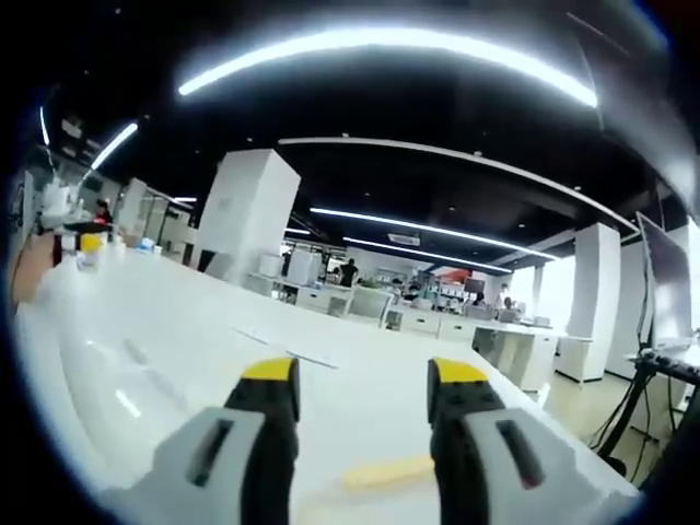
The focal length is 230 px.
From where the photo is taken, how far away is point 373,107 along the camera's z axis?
7.098ft

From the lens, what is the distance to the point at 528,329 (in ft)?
7.589

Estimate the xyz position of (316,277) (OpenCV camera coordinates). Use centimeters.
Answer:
(-58.6, 19.5, 286.4)

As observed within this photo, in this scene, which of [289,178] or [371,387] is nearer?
[371,387]

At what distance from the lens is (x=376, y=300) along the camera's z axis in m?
2.256

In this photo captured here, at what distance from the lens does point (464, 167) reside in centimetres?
276.0

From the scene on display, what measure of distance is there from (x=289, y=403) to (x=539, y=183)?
3.625 meters

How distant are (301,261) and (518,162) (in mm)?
3047

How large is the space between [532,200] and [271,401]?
13.116 feet

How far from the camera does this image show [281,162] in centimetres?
335.5

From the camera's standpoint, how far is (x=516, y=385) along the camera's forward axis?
2027mm

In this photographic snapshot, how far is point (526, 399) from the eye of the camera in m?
0.329

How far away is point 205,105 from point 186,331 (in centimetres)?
355.7

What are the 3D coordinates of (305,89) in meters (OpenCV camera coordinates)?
(-0.644, -1.938, 1.989)

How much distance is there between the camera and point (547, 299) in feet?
12.589

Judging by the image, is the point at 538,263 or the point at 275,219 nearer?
the point at 275,219

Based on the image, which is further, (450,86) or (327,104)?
(327,104)

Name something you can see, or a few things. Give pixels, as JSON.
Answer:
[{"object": "white tabletop", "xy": [164, 328]}, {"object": "pale yellow strip", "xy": [388, 473]}]
